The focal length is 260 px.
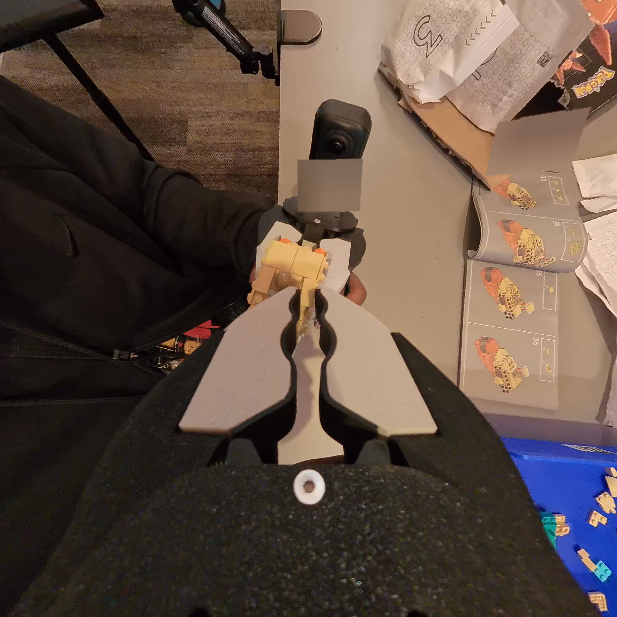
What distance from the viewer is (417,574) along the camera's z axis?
4.0 cm

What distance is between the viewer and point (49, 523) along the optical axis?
200 millimetres

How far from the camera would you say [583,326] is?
349 millimetres

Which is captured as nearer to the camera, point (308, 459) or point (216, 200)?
point (308, 459)

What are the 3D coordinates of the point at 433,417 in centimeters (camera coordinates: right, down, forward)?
(3.2, 2.8, 6.7)

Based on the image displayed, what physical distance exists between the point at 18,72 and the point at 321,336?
231.0 centimetres

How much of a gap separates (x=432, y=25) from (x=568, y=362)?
0.48 meters

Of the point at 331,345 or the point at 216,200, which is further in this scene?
the point at 216,200

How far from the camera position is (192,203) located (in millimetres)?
357

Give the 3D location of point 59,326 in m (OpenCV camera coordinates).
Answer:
(-0.215, 0.016, 0.224)

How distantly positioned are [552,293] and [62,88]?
2.18 metres

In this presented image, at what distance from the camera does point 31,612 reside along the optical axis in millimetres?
39

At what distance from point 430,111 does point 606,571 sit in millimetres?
629

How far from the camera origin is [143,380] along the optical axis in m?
0.28

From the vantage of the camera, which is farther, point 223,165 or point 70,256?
point 223,165

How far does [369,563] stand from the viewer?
4.1cm

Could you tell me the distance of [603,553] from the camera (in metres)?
0.30

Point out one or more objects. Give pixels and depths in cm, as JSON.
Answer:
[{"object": "assembly", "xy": [287, 260], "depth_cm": 15.2}, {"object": "open instruction booklet", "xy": [511, 300], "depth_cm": 35.0}, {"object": "blue bin", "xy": [567, 500], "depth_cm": 31.3}, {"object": "grey table", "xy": [400, 200], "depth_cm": 37.6}]
